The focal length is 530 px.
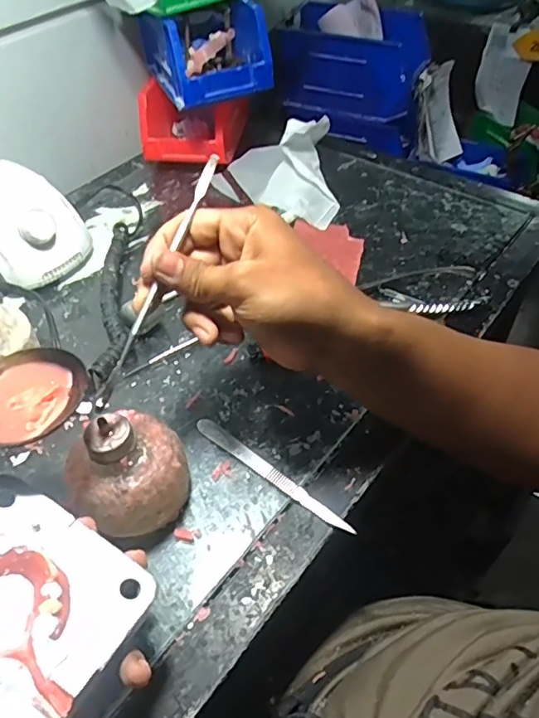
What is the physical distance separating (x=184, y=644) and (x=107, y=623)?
72 mm

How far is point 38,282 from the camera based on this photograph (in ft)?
1.635

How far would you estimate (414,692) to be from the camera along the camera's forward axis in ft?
0.962

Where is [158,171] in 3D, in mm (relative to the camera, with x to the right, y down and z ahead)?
(-138, -234, 662)

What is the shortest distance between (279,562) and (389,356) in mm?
147

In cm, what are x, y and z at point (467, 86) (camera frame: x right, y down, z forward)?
(33.7, -46.5, 90.6)

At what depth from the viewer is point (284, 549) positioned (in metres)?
0.341

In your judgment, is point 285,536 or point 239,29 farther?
point 239,29

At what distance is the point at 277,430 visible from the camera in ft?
1.307

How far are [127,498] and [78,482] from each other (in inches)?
1.29

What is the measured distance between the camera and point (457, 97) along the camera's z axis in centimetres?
94.7

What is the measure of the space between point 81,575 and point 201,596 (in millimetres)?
86

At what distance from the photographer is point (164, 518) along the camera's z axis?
34.7 cm

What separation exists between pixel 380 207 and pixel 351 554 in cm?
39.0

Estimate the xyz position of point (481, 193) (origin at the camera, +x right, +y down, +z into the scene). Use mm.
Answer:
(237, -185, 595)

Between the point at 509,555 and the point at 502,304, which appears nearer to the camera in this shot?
the point at 502,304

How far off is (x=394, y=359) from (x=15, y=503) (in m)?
0.227

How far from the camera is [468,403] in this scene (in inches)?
13.61

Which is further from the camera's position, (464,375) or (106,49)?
(106,49)

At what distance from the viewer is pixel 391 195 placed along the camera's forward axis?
1.954 ft

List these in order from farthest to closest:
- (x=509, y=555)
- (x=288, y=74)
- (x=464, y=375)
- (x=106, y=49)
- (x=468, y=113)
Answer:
(x=509, y=555)
(x=468, y=113)
(x=288, y=74)
(x=106, y=49)
(x=464, y=375)

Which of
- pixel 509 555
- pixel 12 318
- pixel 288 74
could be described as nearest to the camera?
pixel 12 318

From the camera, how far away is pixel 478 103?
875mm
